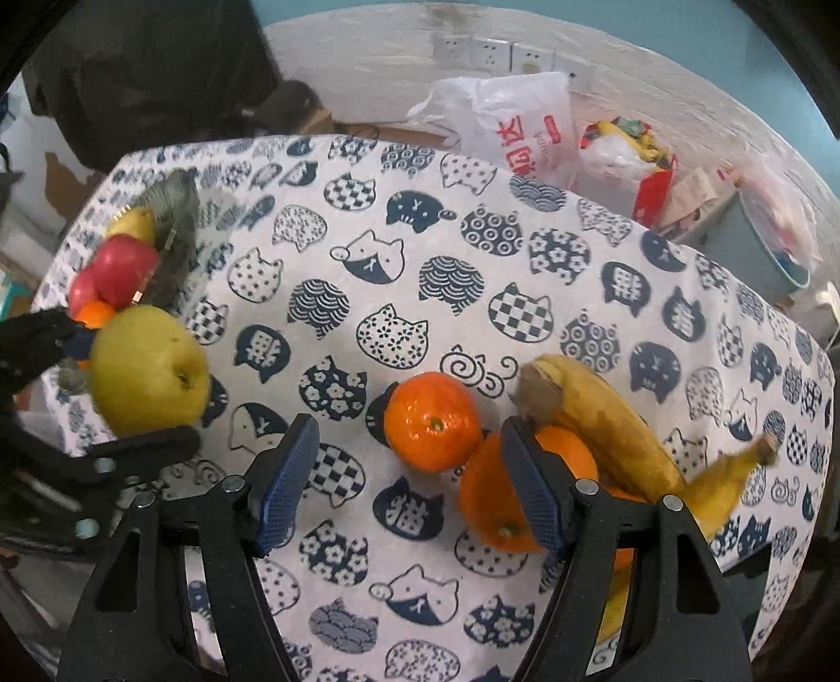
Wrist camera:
Prompt: How far should the jaws open to grab the orange at x=433, y=429 in centimeters? Return JSON.
Response: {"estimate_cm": 4.3}

Prompt: Which of the red apple at x=135, y=259 and the orange at x=433, y=429 is the camera farther from? Return JSON.
Response: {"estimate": "red apple"}

Prompt: Work out which of the cat-print cloth and the banana at x=558, y=389 is closer to the camera. Return JSON.
Response: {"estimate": "banana"}

